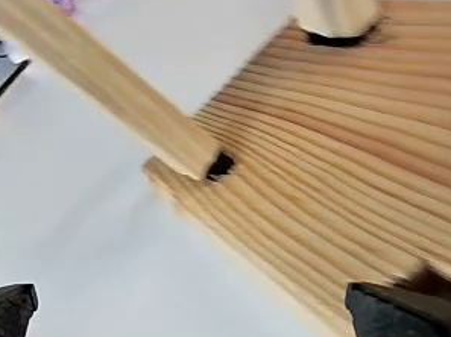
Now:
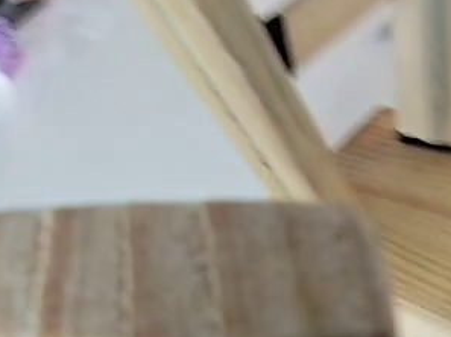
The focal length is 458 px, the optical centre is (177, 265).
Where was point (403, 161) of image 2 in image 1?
[298, 65]
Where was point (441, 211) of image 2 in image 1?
[307, 124]
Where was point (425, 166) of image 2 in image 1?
[320, 70]
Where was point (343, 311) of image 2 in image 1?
moved
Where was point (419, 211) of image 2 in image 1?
[287, 126]
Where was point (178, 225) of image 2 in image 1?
moved
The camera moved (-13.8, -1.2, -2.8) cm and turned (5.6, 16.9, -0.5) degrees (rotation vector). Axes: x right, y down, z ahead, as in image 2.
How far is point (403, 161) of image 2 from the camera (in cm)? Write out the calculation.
Match in image 1: (298, 65)
Lens distortion: small
Without the rotation = (298, 65) rotated by (-5.6, -16.9, 0.5) degrees = (160, 122)
Shift in x = 160 - 403 = -243 px
Pixels from centre = 160 - 177 = -17 px
Depth = (focal length · move right - pixels from centre · move ahead) / shift = (458 · (-13.8) - (-17) · (-2.8)) / (-243) = (-6320.4 - 47.6) / (-243) = -6368 / (-243) = 26.2 cm
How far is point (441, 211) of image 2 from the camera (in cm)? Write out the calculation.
Match in image 1: (307, 124)
Lens distortion: small
Without the rotation = (307, 124) rotated by (-5.6, -16.9, 0.5) degrees = (168, 177)
Shift in x = 168 - 441 = -273 px
Pixels from centre = 168 - 177 = -9 px
Depth = (focal length · move right - pixels from centre · move ahead) / shift = (458 · (-13.8) - (-9) · (-2.8)) / (-273) = (-6320.4 - 25.2) / (-273) = -6345.6 / (-273) = 23.2 cm
